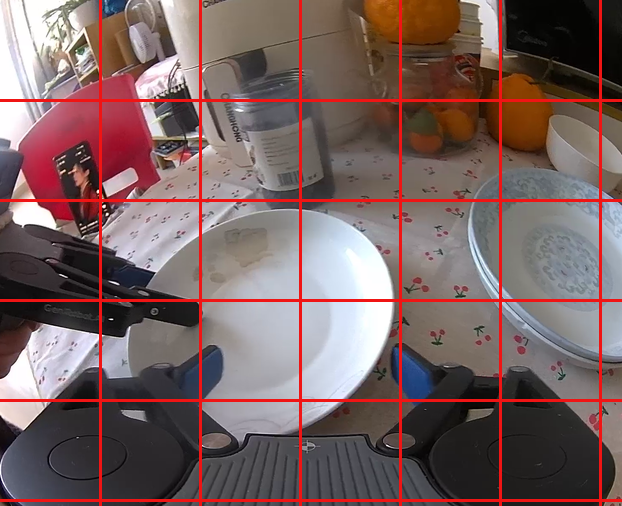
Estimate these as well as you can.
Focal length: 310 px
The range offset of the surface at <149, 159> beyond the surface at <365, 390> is 32.2 cm.
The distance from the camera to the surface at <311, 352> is 18.0 cm.
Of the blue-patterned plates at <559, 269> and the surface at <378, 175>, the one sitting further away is the surface at <378, 175>.
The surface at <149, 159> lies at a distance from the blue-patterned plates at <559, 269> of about 57.8 cm.
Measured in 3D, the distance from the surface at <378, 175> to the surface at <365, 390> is 21.8 cm.
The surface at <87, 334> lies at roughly 22.4 cm from the camera.
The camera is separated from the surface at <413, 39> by 24.2 cm.
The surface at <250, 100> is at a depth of 22.1 cm.
